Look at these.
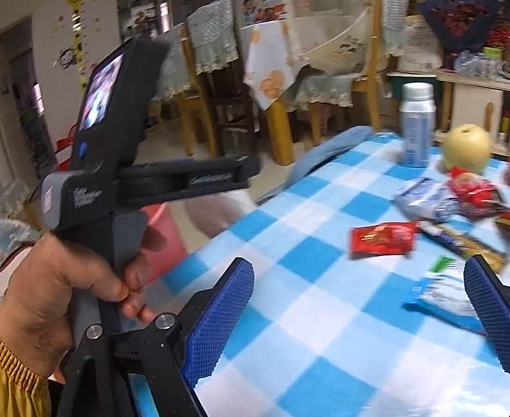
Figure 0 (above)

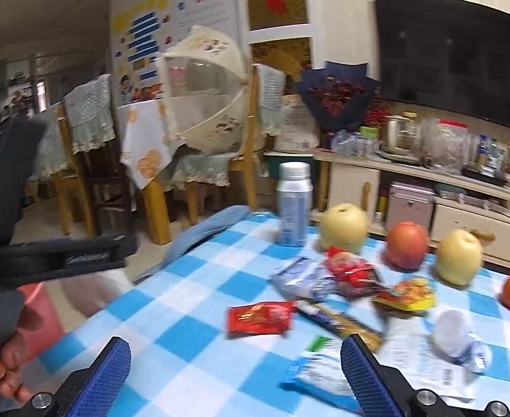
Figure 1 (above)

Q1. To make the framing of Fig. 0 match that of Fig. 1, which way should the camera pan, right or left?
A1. right

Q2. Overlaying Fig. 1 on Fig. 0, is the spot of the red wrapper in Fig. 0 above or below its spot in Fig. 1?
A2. above

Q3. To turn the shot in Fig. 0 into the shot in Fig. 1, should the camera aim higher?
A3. yes

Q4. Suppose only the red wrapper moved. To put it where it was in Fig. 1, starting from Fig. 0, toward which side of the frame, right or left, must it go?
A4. left

